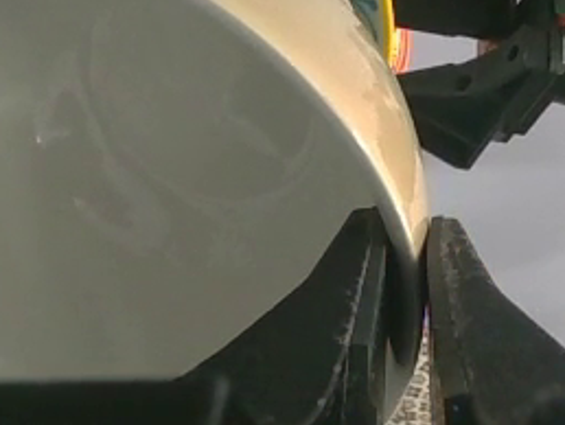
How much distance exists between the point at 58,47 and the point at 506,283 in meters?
0.845

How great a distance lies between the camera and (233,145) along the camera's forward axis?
0.543ft

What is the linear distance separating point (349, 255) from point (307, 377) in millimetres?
41

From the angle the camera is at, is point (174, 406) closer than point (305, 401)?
Yes

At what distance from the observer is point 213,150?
16.8 cm

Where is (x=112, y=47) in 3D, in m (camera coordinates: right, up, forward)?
(-0.030, 0.029, 0.156)

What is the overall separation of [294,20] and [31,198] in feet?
0.246

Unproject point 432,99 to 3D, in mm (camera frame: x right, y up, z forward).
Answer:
(72, 54, 403)

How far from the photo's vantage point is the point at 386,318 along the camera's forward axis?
12.9 cm

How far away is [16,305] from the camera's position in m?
0.178

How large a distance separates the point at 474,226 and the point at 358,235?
803 mm

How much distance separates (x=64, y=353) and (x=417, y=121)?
0.912ft

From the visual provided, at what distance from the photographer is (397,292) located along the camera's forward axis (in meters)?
0.130

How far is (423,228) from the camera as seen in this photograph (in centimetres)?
13.3

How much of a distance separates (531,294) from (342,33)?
86.0 centimetres

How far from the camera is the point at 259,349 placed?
9.0 cm

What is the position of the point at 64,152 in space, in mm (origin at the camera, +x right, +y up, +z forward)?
(-41, 12, 173)

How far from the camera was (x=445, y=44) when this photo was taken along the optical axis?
2.537 feet

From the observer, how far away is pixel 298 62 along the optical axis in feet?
0.384
